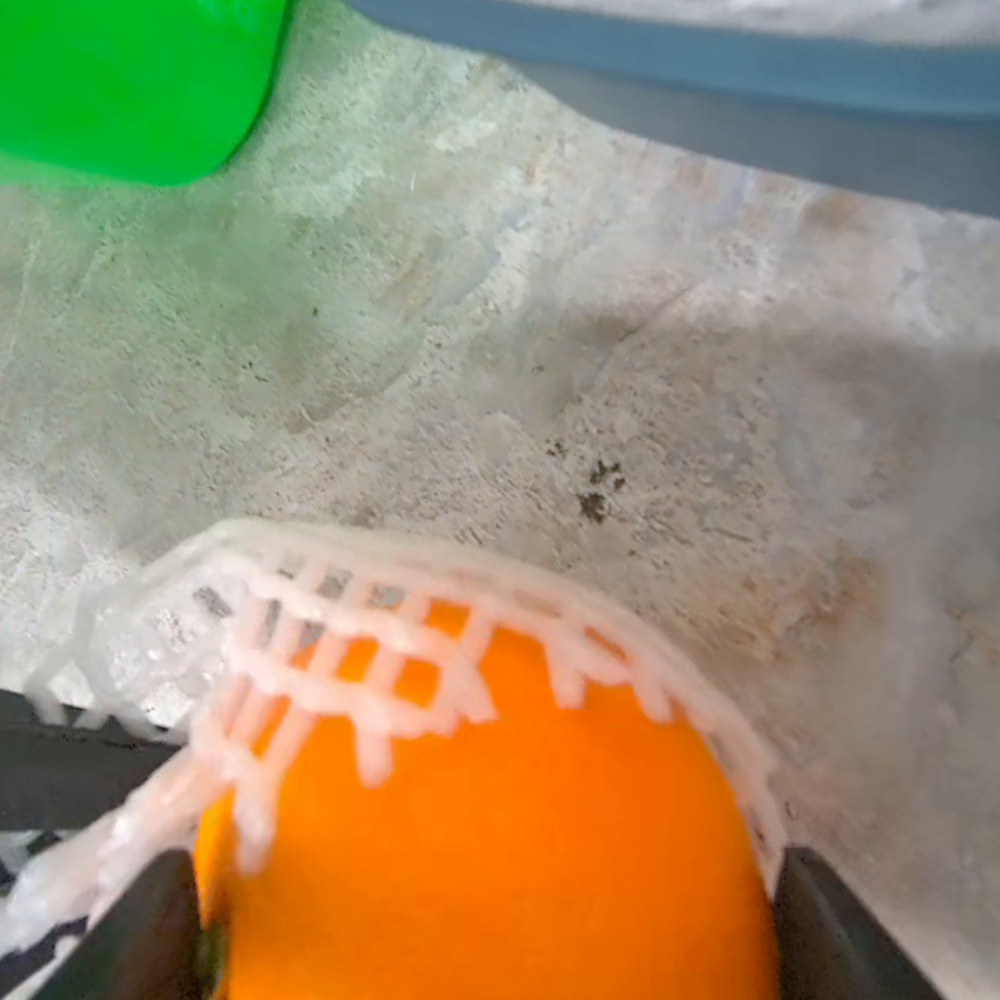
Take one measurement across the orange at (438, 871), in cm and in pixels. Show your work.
True size ≈ 5.6 cm
Endpoints: (197, 871), (757, 871)
Size in pixels = 757 − 197 = 560 px
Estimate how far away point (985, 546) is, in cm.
12.1
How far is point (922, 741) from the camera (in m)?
0.12
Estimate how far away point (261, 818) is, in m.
0.08
